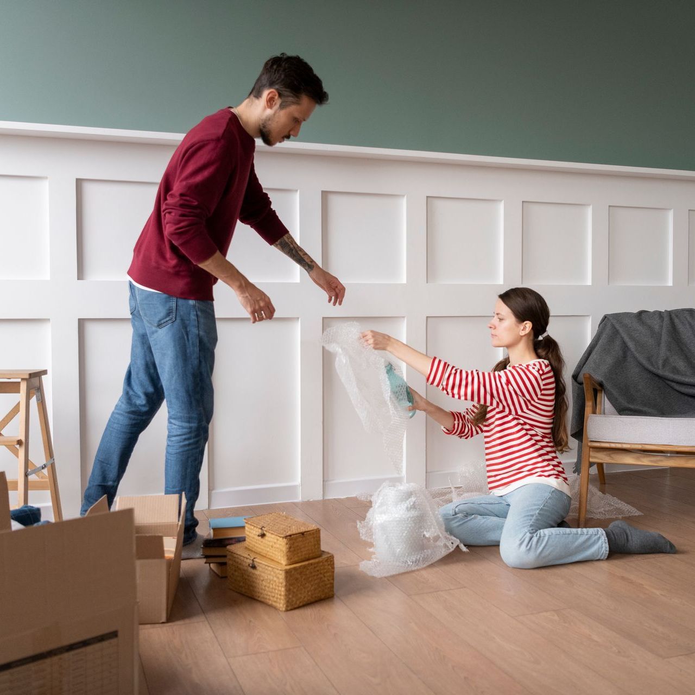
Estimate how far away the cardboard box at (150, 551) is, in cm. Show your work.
Edge pixels: (149, 495), (156, 623)
Physical span ~ 31.6 cm
Span in the image = sqrt((156 - 149)**2 + (623 - 495)**2) = 128 px
Focal length ~ 740 px
Depth = focal length * physical span / span in the image = 740 * 31.6 / 128 = 182.7 cm
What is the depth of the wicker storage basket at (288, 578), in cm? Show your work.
Edge pixels: (226, 573), (334, 584)
Physical span ~ 26.7 cm
Span in the image = sqrt((334 - 226)**2 + (584 - 573)**2) = 109 px
Depth = focal length * physical span / span in the image = 740 * 26.7 / 109 = 181.3 cm
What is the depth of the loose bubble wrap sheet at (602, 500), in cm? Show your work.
Edge pixels: (568, 514), (642, 514)
Physical span ~ 27.2 cm
Span in the image = 642 - 568 = 74 px
Depth = focal length * physical span / span in the image = 740 * 27.2 / 74 = 272.0 cm
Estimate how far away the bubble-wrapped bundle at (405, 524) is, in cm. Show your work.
Edge pixels: (362, 539), (458, 540)
Physical span ~ 27.4 cm
Span in the image = sqrt((458 - 362)**2 + (540 - 539)**2) = 96 px
Depth = focal length * physical span / span in the image = 740 * 27.4 / 96 = 211.2 cm
